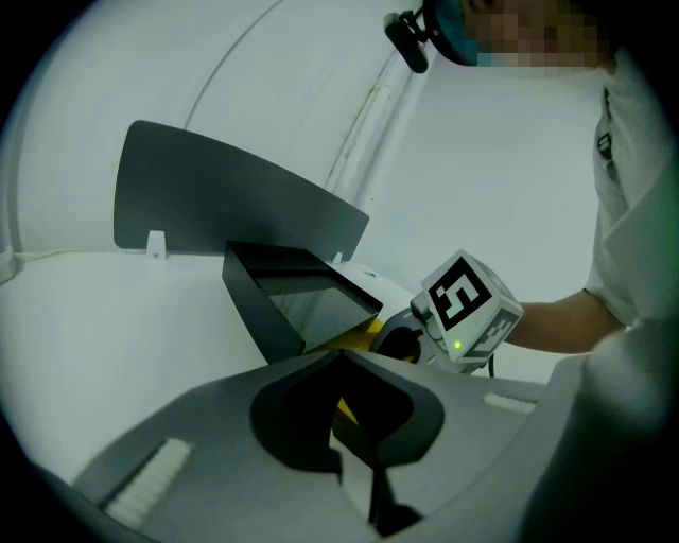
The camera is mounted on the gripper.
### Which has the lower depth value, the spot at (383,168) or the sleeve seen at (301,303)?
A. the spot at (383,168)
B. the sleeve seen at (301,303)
B.

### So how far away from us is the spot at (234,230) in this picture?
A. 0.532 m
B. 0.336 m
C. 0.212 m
B.

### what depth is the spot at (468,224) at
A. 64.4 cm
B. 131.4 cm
A.

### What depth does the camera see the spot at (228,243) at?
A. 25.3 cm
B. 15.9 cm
A.

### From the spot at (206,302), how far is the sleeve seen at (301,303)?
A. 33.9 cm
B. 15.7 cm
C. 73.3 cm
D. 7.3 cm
B.

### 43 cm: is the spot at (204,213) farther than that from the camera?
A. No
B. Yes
A.

